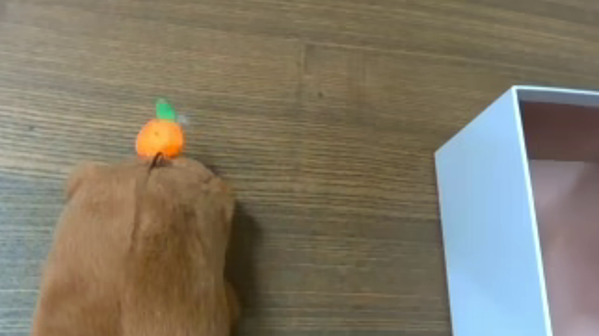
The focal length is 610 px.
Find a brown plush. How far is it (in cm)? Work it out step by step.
Position in the image: (136, 309)
Endpoints: (44, 270), (234, 295)
Apparent span = sqrt((234 - 44)^2 + (295 - 270)^2) = 192 px
Physical span: about 7.3 cm
Distance = focal length * physical span / apparent span = 610 * 7.3 / 192 = 23.2 cm
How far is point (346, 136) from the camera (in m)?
0.352
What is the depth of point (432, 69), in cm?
38.2
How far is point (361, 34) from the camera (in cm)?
37.5
